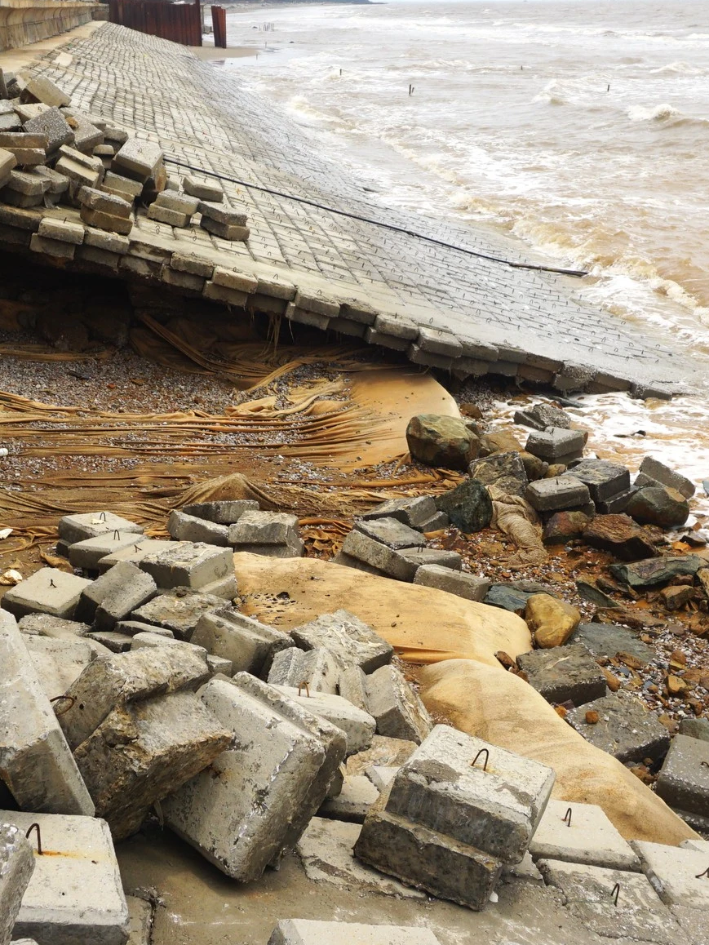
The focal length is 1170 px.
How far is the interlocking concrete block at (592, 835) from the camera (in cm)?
393.4
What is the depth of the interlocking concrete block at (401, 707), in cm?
484.0
